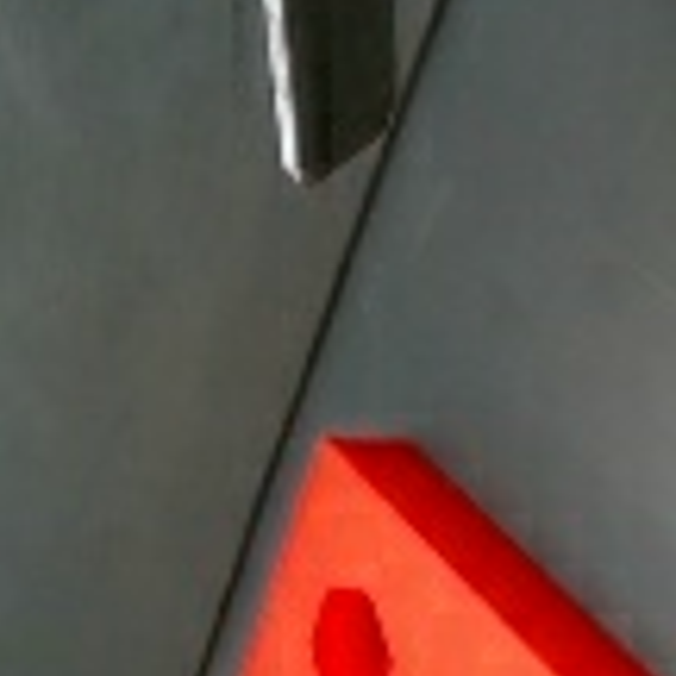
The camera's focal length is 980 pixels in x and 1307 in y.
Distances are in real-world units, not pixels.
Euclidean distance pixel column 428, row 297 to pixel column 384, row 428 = 0.044 m
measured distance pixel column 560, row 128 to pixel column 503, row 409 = 0.079 m
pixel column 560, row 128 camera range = 0.356 m
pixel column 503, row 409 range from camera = 0.364 m
